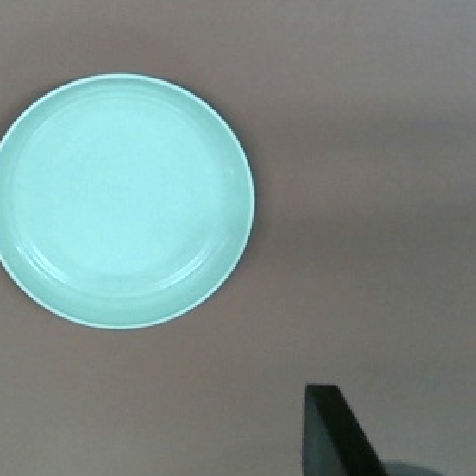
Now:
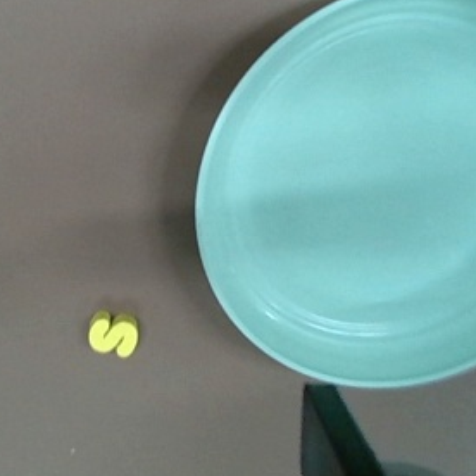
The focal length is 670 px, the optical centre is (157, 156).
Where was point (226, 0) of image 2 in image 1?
[17, 75]
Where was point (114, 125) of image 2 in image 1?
out of view
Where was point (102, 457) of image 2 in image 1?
out of view
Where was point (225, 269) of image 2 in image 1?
[5, 240]
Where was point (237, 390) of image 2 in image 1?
[21, 327]
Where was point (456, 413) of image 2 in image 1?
[171, 360]
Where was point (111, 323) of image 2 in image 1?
out of view
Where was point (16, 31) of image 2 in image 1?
out of view
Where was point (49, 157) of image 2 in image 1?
out of view
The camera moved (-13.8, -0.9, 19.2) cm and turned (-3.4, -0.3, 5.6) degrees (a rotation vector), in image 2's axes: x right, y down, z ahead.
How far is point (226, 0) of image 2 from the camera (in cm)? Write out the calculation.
Match in image 1: (17, 75)
Lens distortion: small
Without the rotation = (17, 75) rotated by (3.4, 0.3, -5.6) degrees = (10, 49)
Parallax in x = 10 − 226 = -216 px
Pixels from centre = 10 − 157 = -147 px
Depth = (focal length × move right − pixels from centre × move ahead) ÷ parallax = (670 × (-13.8) − (-147) × 19.2) ÷ (-216) = (-9246 − (-2822.4)) ÷ (-216) = -6423.6 ÷ (-216) = 29.7 cm
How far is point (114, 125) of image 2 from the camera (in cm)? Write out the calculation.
Match in image 1: out of view, so can't triangulate
Depth ≈ 31.0 cm
